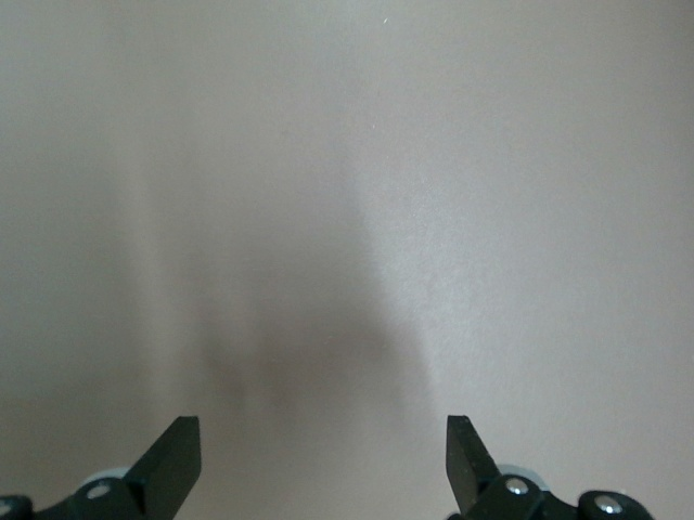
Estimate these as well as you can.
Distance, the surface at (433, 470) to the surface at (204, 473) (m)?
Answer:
0.128 metres
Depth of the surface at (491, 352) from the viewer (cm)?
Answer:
23.5 centimetres
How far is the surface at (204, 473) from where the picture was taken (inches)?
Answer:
9.1 inches
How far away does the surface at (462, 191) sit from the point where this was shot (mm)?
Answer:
237 millimetres
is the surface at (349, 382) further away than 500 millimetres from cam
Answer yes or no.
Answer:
No
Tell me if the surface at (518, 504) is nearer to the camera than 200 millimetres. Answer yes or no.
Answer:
Yes
